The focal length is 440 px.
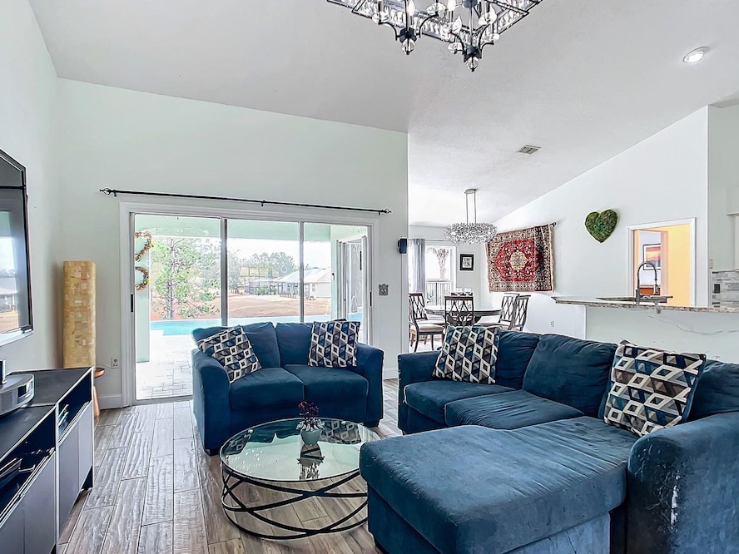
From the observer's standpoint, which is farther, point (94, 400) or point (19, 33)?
point (94, 400)

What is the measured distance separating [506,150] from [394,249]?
2.08 meters

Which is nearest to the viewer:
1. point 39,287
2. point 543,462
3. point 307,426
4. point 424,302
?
point 543,462

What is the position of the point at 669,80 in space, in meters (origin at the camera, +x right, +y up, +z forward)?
(3.14, 2.06, 4.78)

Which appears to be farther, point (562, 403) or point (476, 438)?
point (562, 403)

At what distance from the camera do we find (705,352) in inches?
144

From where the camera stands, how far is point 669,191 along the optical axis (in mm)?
5908

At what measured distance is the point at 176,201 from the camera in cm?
446

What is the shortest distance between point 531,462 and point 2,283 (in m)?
2.64

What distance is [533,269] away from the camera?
8148 millimetres

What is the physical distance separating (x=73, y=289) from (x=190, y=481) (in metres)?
2.18

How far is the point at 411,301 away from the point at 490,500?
6140 millimetres

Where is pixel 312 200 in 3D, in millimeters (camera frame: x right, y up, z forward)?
(-658, 870, 5072)

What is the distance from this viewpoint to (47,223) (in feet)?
11.9

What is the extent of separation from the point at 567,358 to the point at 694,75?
3882 mm

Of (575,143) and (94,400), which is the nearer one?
(94,400)

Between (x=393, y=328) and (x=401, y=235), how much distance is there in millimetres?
1164

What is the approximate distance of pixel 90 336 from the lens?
3.83 m

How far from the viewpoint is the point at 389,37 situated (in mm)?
3715

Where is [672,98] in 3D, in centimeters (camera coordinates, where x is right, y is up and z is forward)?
(344, 202, 518)

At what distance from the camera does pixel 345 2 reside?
2.45 meters

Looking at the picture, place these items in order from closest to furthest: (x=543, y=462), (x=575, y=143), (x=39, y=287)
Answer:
(x=543, y=462) < (x=39, y=287) < (x=575, y=143)

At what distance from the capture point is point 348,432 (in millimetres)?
2717
